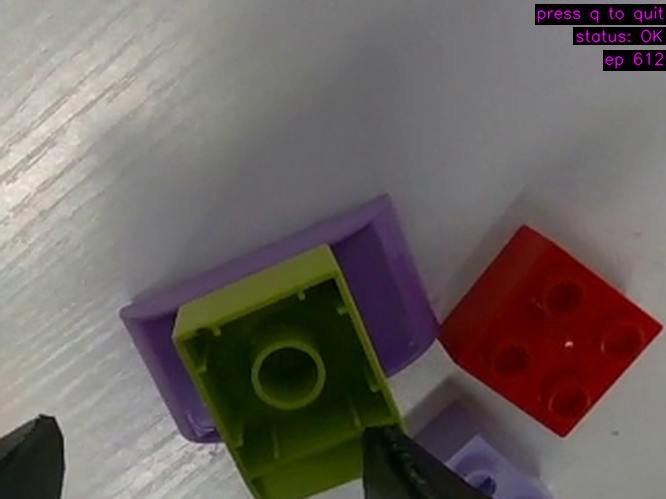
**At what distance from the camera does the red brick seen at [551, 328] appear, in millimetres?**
170 millimetres

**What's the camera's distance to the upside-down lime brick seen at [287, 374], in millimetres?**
158 millimetres

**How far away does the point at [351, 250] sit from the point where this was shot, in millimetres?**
175 millimetres

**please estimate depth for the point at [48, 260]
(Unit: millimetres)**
174 millimetres

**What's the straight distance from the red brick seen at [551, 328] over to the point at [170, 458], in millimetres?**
92 millimetres

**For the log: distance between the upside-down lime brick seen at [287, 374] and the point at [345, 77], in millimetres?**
62 millimetres

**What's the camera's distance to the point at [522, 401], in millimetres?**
173 millimetres

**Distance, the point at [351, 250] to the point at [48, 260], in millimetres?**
67 millimetres

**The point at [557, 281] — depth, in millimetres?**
166 millimetres

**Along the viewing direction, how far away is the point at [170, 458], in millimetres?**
188 millimetres

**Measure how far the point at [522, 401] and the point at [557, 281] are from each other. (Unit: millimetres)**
27 millimetres

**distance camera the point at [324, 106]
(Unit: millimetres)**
173 millimetres

